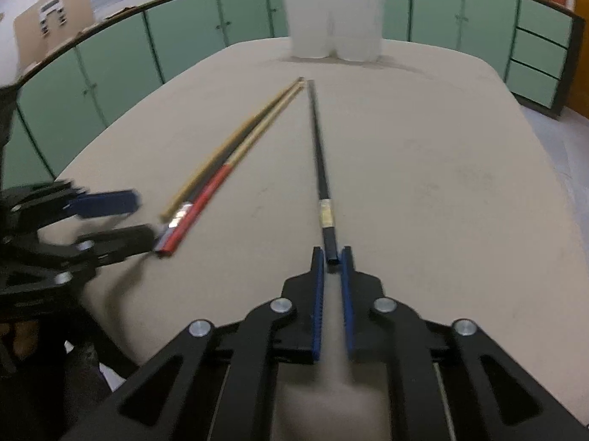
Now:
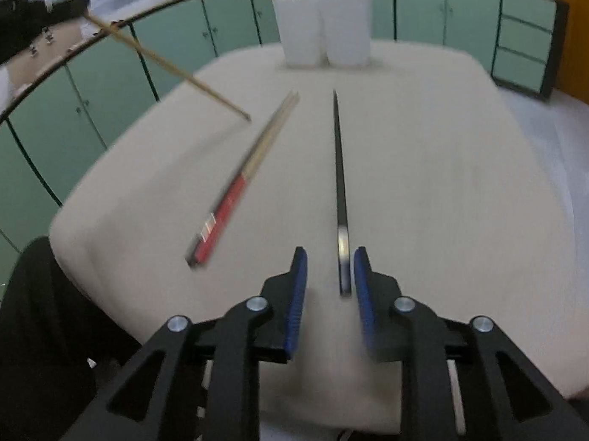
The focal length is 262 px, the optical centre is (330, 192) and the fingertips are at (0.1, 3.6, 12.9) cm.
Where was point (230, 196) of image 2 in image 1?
[210, 184]
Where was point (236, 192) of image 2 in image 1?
[217, 180]
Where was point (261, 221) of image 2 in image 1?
[238, 213]
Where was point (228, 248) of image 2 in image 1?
[200, 240]
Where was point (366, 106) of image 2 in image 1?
[371, 99]
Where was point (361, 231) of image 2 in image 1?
[352, 229]
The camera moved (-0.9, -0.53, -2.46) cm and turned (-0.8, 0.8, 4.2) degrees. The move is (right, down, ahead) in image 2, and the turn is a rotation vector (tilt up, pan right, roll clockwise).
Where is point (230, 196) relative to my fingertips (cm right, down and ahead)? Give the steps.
Same point in image 1: (210, 184)
Lens distortion: too large to triangulate
Depth by eye: about 19.4 cm
Right of the camera: about -7.8 cm
Down from the camera: about 0.3 cm
From the fingertips = (right, down, depth) - fingertips = (-7.8, 0.3, 19.4) - (0.1, 3.6, 12.9) = (-7.9, -3.3, 6.5) cm
Is that point where the fingertips would close? no
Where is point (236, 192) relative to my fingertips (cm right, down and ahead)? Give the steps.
Same point in image 1: (217, 180)
Lens distortion: too large to triangulate
Depth by eye: about 20.0 cm
Right of the camera: about -7.5 cm
Down from the camera: about 0.0 cm
From the fingertips = (right, down, depth) - fingertips = (-7.5, 0.0, 20.0) - (0.1, 3.6, 12.9) = (-7.6, -3.6, 7.1) cm
Is that point where the fingertips would close? no
